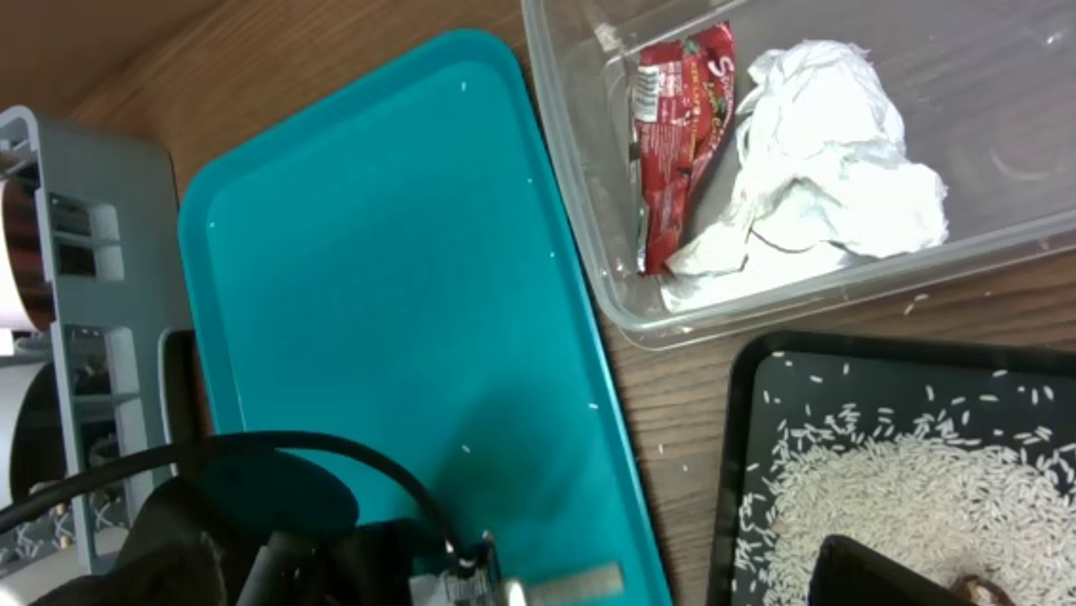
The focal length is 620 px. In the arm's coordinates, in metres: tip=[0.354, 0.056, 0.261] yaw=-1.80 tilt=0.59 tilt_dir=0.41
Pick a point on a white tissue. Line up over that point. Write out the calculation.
White tissue: pixel (833, 189)
Spot straight below the gripper: (693, 420)
Offset right in the picture ≈ 0.069 m
Offset up in the picture ≈ 0.116 m
Picture right, in the arm's axes = (cos(yaw), sin(yaw)) = (cos(-1.80), sin(-1.80)) = (-0.227, -0.974)
Picture up, in the arm's axes = (-sin(yaw), cos(yaw)) = (0.974, -0.227)
Move = offset right × picture right + offset up × picture up = 0.069 × (-0.227, -0.974) + 0.116 × (0.974, -0.227) = (0.097, -0.094) m
Goal = tip + move = (0.354, 0.056) + (0.097, -0.094) = (0.451, -0.038) m
Distance to move = √(0.097² + (-0.094)²) = 0.135 m
Lined up to begin with (within 0.02 m)? 0.135 ≥ 0.02, so no
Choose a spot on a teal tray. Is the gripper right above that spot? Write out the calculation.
Teal tray: pixel (397, 332)
Spot straight below the gripper: (693, 420)
Offset right in the picture ≈ -0.194 m
Offset up in the picture ≈ 0.052 m
Picture right, in the arm's axes = (cos(yaw), sin(yaw)) = (cos(-1.80), sin(-1.80)) = (-0.227, -0.974)
Picture up, in the arm's axes = (-sin(yaw), cos(yaw)) = (0.974, -0.227)
Move = offset right × picture right + offset up × picture up = -0.194 × (-0.227, -0.974) + 0.052 × (0.974, -0.227) = (0.095, 0.177) m
Goal = tip + move = (0.354, 0.056) + (0.095, 0.177) = (0.449, 0.233) m
Distance to move = √(0.095² + 0.177²) = 0.201 m
Lined up (within 0.02 m)? 0.201 ≥ 0.02, so no
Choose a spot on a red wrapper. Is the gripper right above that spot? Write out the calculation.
Red wrapper: pixel (684, 69)
Spot straight below the gripper: (693, 420)
Offset right in the picture ≈ -0.001 m
Offset up in the picture ≈ 0.190 m
Picture right, in the arm's axes = (cos(yaw), sin(yaw)) = (cos(-1.80), sin(-1.80)) = (-0.227, -0.974)
Picture up, in the arm's axes = (-sin(yaw), cos(yaw)) = (0.974, -0.227)
Move = offset right × picture right + offset up × picture up = -0.001 × (-0.227, -0.974) + 0.190 × (0.974, -0.227) = (0.185, -0.042) m
Goal = tip + move = (0.354, 0.056) + (0.185, -0.042) = (0.539, 0.014) m
Distance to move = √(0.185² + (-0.042)²) = 0.190 m
Lined up (within 0.02 m)? 0.190 ≥ 0.02, so no
